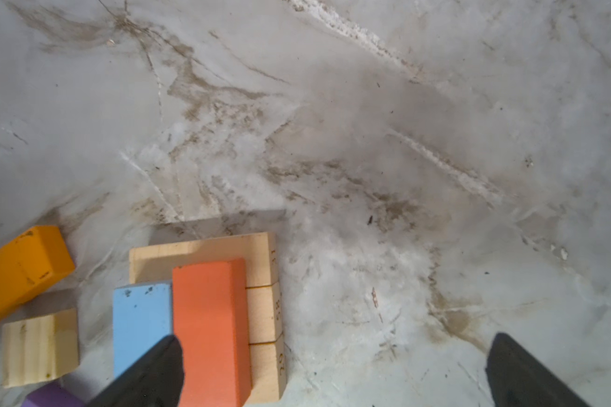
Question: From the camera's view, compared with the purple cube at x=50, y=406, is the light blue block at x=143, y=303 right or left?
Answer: right

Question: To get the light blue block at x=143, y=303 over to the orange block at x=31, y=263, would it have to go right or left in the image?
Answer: left

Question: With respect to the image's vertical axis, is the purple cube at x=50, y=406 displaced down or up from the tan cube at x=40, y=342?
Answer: down

